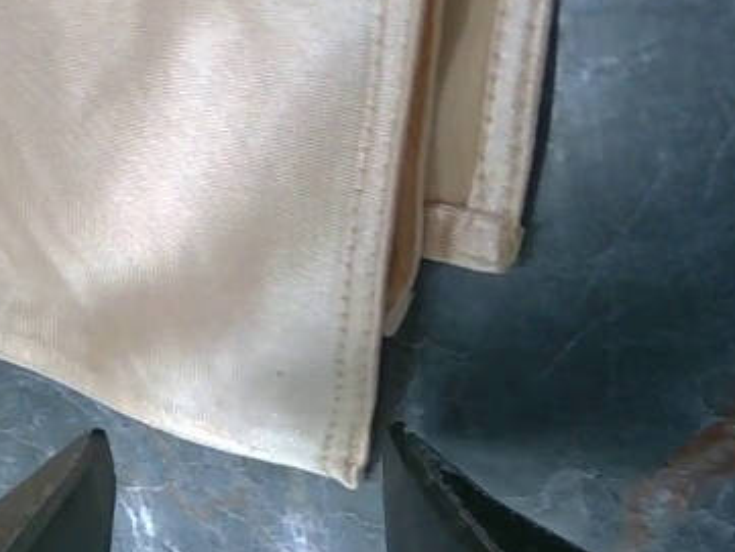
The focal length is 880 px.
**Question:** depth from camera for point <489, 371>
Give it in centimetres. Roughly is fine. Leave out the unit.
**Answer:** 15

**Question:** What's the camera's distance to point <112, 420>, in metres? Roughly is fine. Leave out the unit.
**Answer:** 0.20

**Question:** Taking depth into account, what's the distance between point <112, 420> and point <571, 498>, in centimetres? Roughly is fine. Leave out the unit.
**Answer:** 11

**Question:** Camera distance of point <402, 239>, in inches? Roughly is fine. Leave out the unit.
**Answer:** 6

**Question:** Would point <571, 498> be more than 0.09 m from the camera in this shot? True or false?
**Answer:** true

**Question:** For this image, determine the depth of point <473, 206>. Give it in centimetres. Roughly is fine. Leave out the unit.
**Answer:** 14

